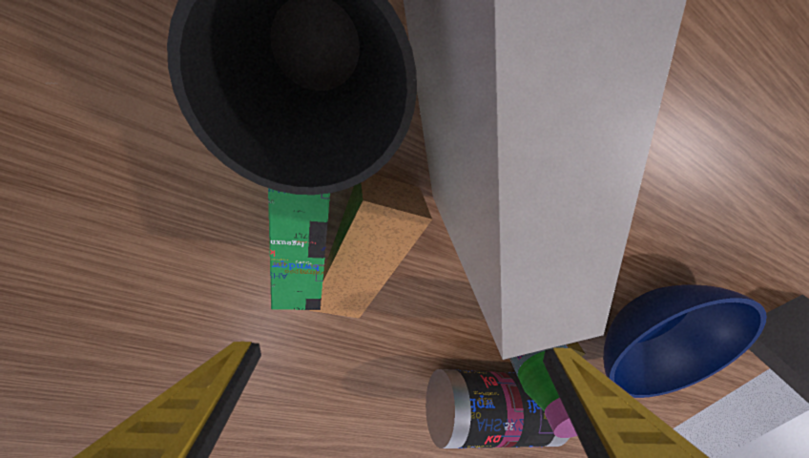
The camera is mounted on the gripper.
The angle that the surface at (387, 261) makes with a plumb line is 74°.
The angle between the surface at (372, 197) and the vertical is 0°.
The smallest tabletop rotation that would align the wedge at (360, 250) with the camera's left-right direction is 68°.
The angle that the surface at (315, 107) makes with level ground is 83°.
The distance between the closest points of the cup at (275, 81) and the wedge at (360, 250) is 4.3 cm.
